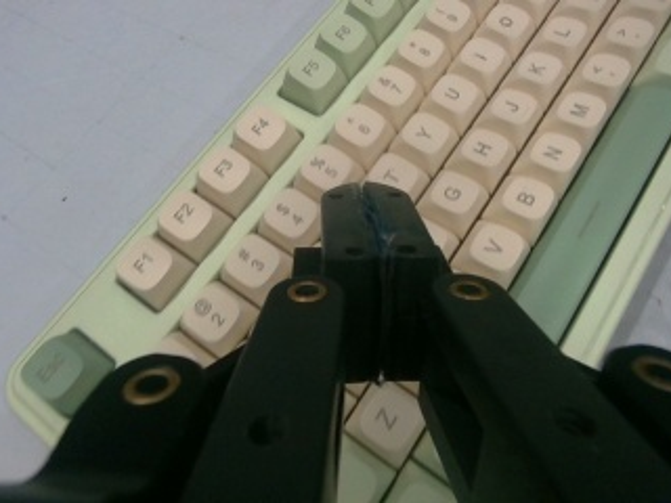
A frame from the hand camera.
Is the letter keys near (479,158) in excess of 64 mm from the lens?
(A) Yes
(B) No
A
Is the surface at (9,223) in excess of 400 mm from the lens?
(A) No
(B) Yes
A
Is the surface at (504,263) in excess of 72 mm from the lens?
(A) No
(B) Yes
B
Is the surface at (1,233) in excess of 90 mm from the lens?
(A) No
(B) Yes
B
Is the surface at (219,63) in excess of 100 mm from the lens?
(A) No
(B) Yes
B
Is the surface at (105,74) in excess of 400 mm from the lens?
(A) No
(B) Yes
A
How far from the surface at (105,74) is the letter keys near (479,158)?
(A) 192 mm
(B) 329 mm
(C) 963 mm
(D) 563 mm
A
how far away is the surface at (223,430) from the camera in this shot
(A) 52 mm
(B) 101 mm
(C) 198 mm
A
